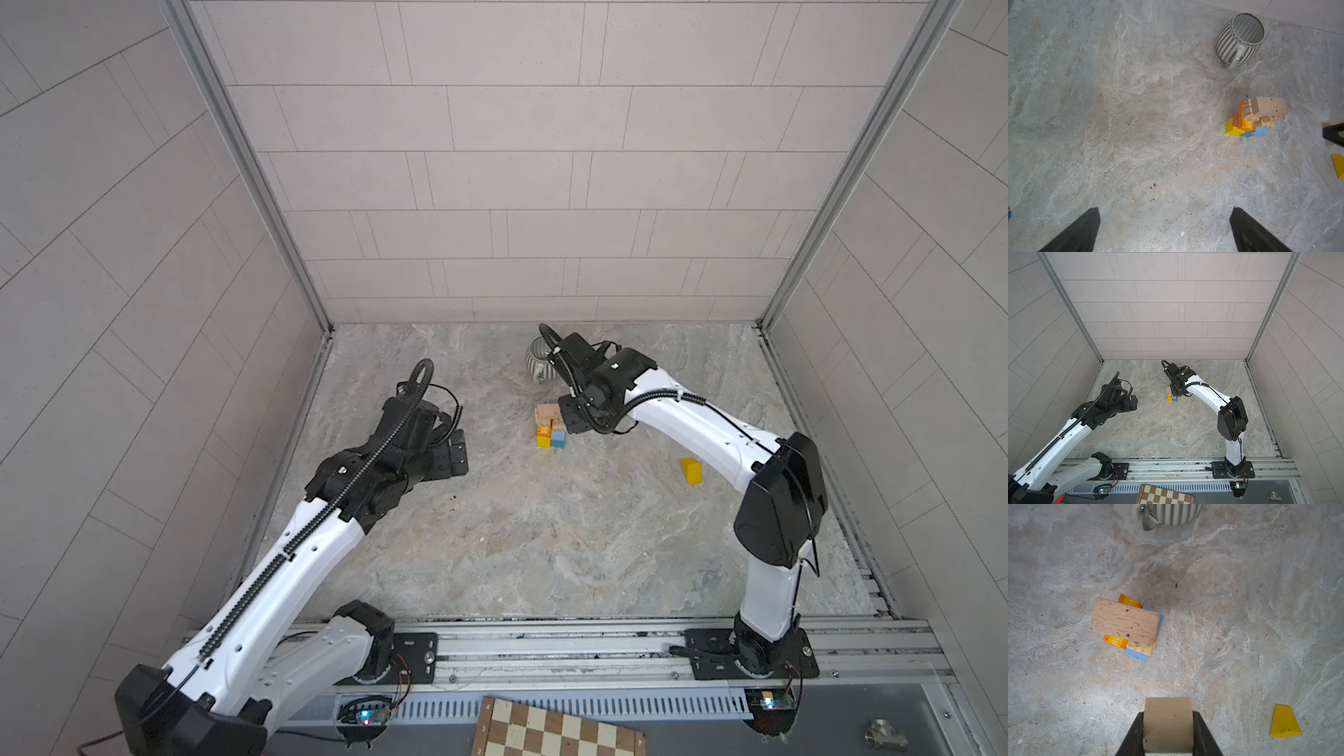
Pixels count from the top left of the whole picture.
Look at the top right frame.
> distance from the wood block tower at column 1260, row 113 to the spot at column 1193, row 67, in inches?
7.9 inches
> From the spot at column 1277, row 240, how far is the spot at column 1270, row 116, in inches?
10.3 inches
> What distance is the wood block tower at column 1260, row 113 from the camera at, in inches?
10.6 inches
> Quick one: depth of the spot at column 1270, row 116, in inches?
11.2 inches
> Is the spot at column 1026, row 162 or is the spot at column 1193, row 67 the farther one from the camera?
The spot at column 1193, row 67
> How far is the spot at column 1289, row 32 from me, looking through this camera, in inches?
20.1 inches
